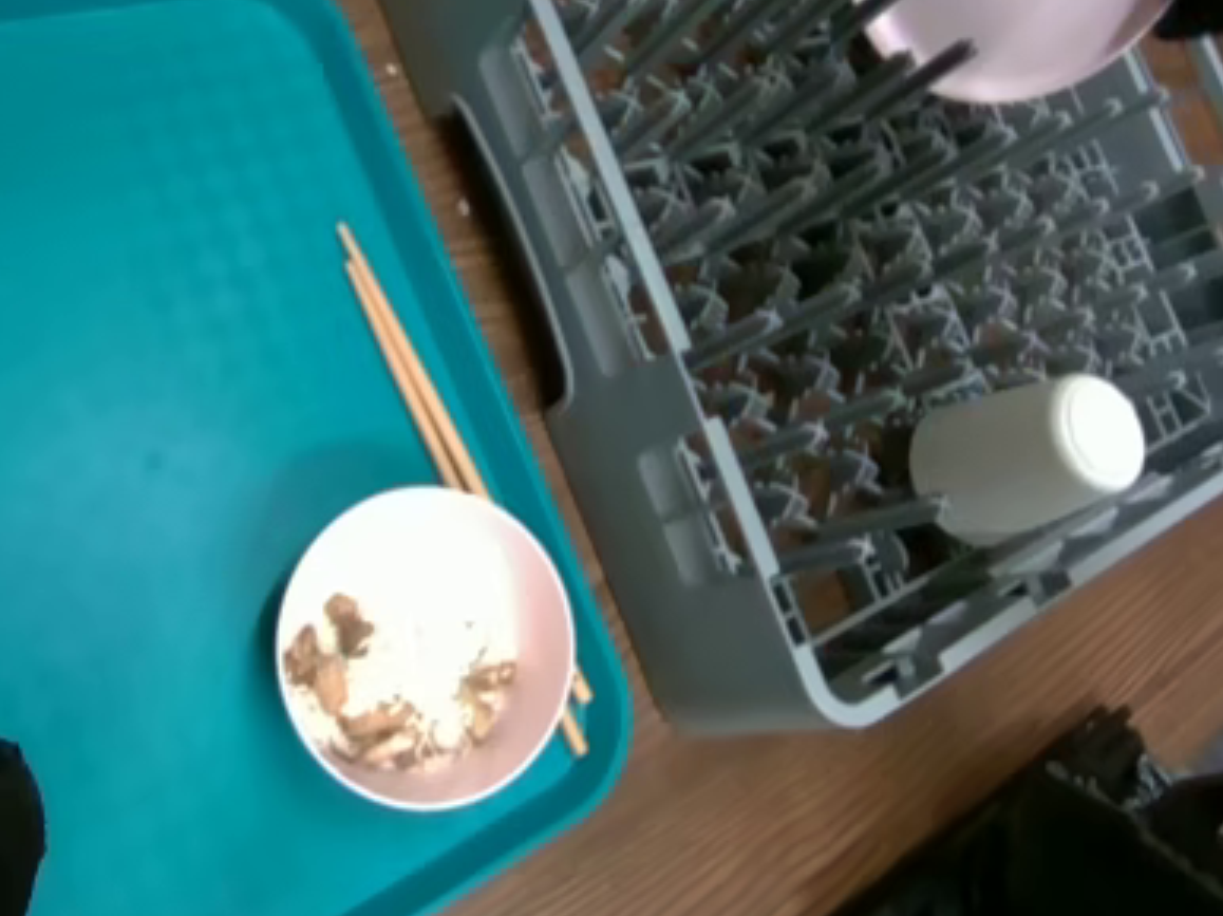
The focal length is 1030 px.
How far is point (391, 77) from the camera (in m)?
0.497
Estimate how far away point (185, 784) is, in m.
0.384
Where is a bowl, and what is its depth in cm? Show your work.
Location: (422, 553)
Edge pixels: (315, 759), (534, 539)
Apparent size = sqrt((534 - 315)^2 + (759 - 539)^2) = 310 px
Actual size ≈ 12.0 cm
Depth = focal length * actual size / apparent size = 1030 * 12.0 / 310 = 39.9 cm
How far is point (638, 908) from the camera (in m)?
0.455
